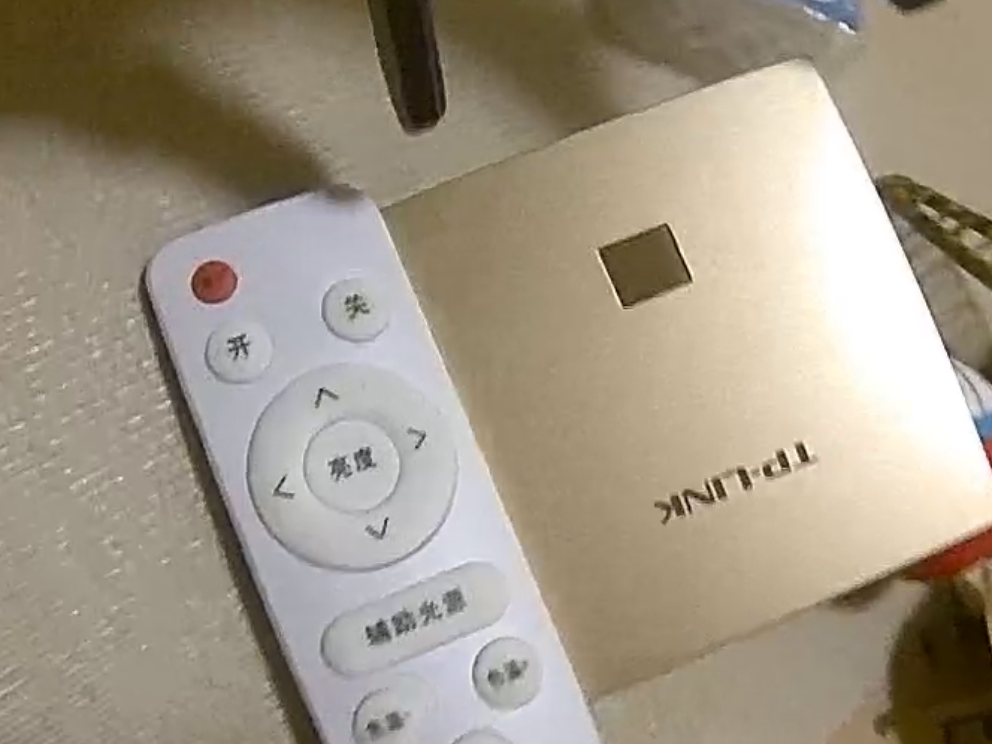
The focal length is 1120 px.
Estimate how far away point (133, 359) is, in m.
0.143
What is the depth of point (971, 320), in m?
0.242
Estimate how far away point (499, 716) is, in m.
0.143
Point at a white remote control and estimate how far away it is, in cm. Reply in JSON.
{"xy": [380, 547], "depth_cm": 14.3}
